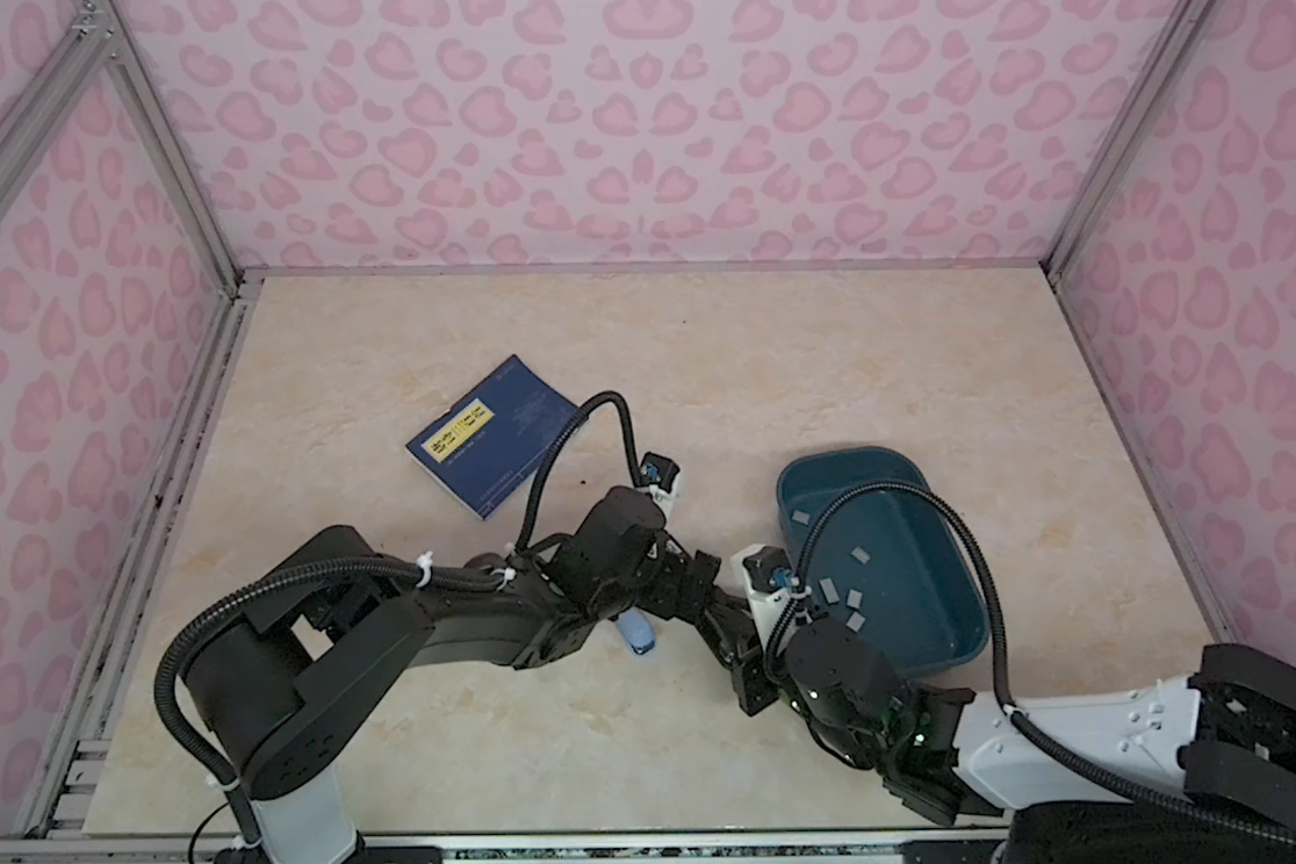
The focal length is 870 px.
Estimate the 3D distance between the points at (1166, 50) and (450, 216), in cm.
89.1
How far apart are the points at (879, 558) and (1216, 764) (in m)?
0.502
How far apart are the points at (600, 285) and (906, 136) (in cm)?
44.4
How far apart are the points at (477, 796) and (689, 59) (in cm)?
81.9
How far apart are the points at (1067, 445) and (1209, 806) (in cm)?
66.4
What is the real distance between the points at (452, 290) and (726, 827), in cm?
74.6
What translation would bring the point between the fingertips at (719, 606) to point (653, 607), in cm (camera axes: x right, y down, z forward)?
-6.7, -0.7, -2.7
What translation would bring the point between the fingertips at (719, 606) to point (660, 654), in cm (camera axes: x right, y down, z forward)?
-5.6, 5.9, 3.4
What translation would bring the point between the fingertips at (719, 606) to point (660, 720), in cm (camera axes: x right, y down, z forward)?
-5.9, 10.8, -0.8
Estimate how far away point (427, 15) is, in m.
0.983
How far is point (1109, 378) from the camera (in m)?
1.166
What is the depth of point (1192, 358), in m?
1.016
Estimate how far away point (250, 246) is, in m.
1.244
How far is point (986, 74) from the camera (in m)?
1.042
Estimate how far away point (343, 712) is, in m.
0.474
